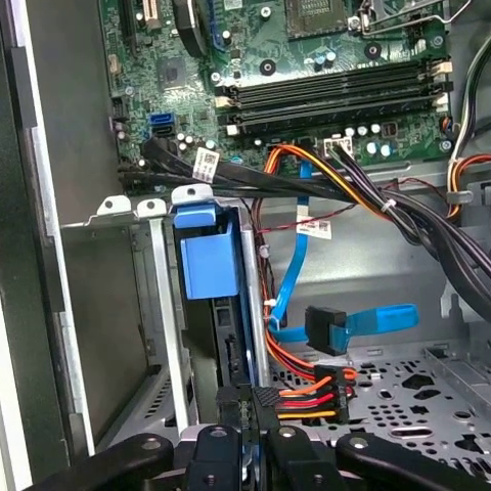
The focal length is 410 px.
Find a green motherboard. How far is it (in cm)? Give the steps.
Position in the image: (284, 63)
Edges: (109, 83), (449, 83)
Size in pixels = 449 - 109 = 340 px
Real size ≈ 24.0 cm
Depth = focal length * real size / size in pixels = 410 * 24.0 / 340 = 28.9 cm
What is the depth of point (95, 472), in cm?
9.2
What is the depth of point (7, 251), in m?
0.162
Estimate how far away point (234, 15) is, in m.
0.295
